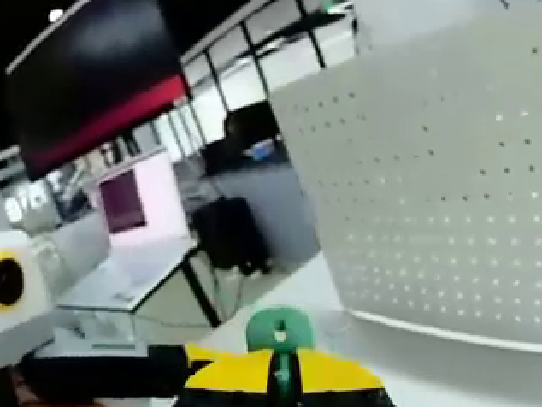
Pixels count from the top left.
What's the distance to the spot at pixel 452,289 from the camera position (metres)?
0.39 metres
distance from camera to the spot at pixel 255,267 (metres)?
2.87 metres
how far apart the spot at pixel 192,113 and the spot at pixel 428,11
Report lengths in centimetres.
421 centimetres
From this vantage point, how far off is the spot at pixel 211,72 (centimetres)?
531 centimetres
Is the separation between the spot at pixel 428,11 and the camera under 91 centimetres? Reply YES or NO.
NO
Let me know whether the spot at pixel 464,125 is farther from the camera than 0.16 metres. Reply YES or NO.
YES
